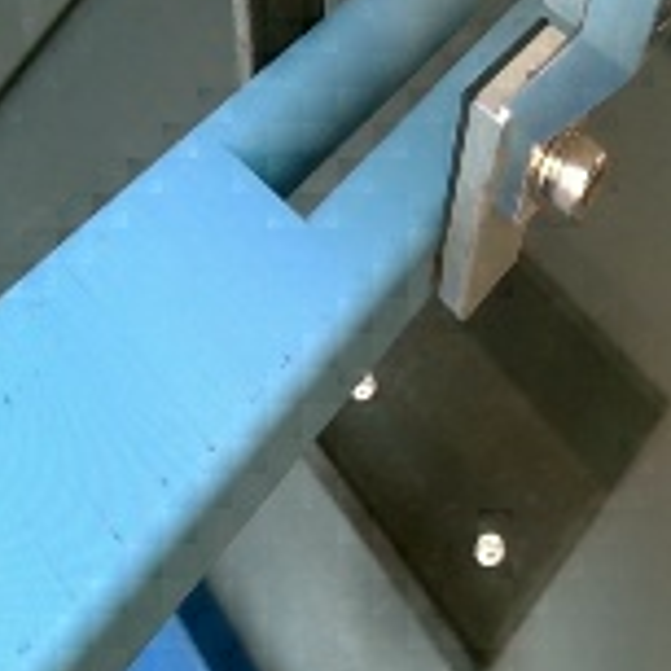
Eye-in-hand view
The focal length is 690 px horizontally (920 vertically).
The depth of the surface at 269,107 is 14.8 centimeters.
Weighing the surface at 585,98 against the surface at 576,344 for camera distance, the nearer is the surface at 585,98.
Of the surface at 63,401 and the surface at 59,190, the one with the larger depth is the surface at 59,190.
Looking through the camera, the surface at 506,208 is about 12.0 centimeters away.
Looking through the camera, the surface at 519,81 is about 11.2 centimeters away.
